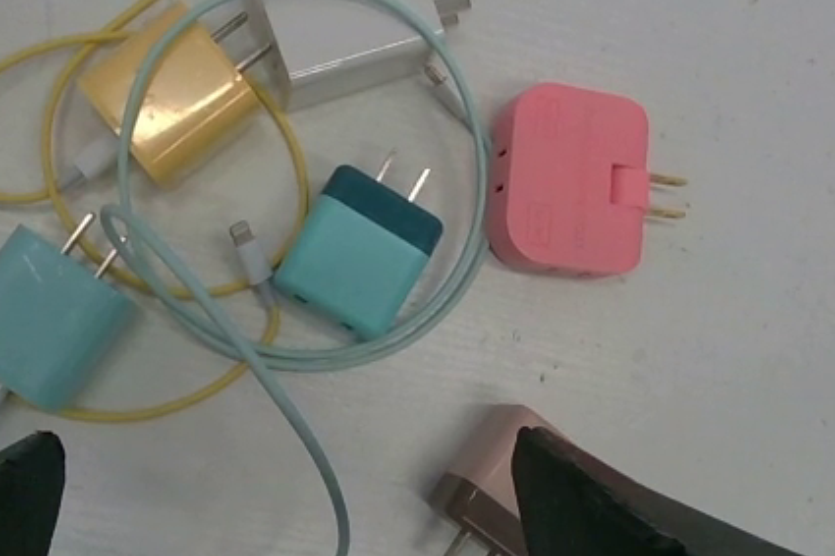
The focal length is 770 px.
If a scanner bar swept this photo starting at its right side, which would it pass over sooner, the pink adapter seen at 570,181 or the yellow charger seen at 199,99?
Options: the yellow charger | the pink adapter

the pink adapter

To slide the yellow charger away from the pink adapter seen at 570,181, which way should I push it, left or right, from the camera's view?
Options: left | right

left

